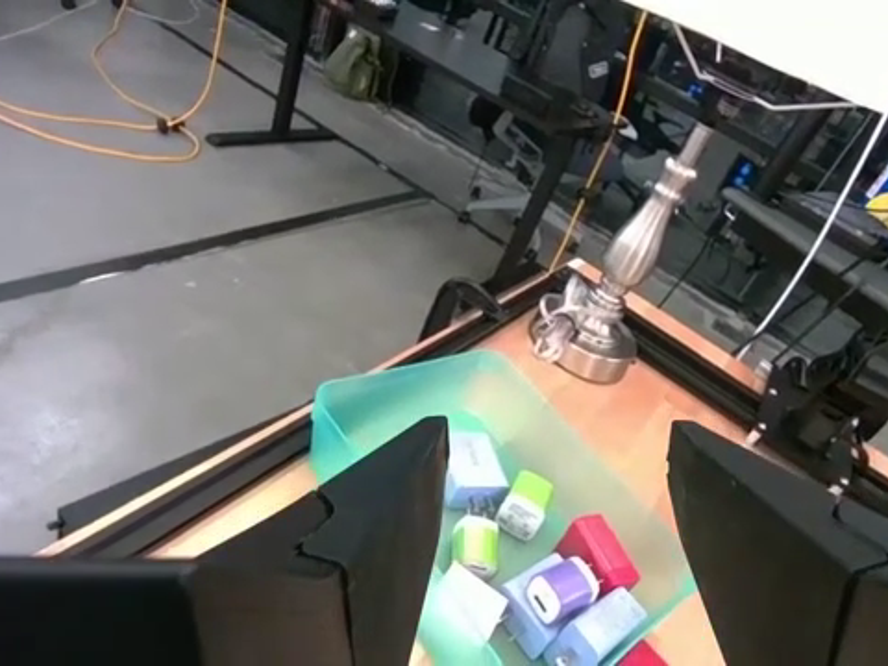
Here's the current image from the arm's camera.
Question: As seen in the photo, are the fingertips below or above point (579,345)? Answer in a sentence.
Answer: In the photo, the fingertips are below point (579,345).

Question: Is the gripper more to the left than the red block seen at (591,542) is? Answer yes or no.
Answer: yes

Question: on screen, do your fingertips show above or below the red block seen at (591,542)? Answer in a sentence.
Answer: The fingertips appear above the red block seen at (591,542) in the picture.

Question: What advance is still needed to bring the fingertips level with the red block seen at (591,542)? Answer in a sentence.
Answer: The fingertips would draw even with the red block seen at (591,542) after a forward move of 25.1 centimeters.

